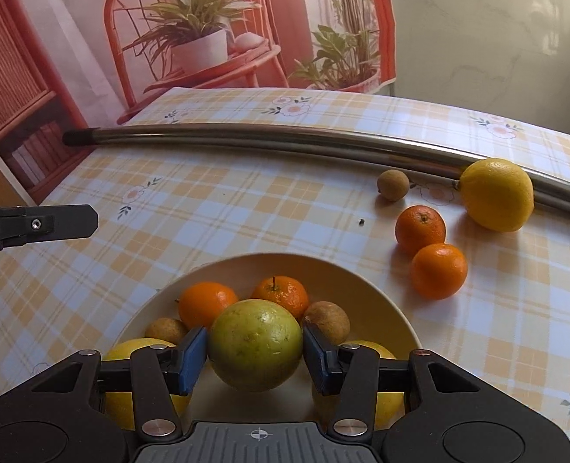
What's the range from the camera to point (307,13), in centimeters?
Somewhere near 77.2 cm.
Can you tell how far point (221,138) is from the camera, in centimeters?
The depth is 36.5 cm.
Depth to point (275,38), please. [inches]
It's about 30.2 in away.
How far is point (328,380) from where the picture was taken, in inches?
Depth: 3.6 in.
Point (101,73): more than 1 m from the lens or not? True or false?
false
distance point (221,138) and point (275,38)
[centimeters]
They're about 57.8 cm apart.
